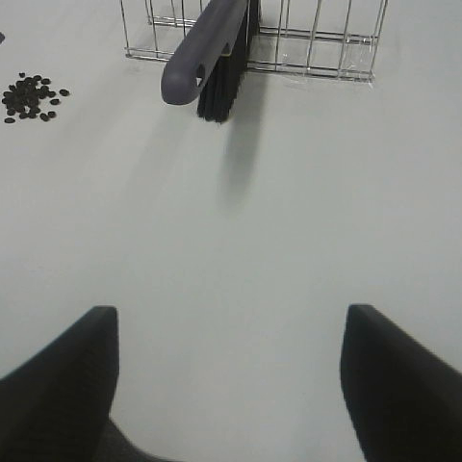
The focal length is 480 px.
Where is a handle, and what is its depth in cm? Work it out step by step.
Location: (211, 38)
Edges: (185, 36), (217, 58)
Size in pixels = √((217 - 185)² + (58 - 36)²) = 39 px
True size ≈ 3.2 cm
Depth = focal length · true size / size in pixels = 480 · 3.2 / 39 = 39.4 cm
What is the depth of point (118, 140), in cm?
50.5
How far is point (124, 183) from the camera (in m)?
0.466
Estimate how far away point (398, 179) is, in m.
0.464
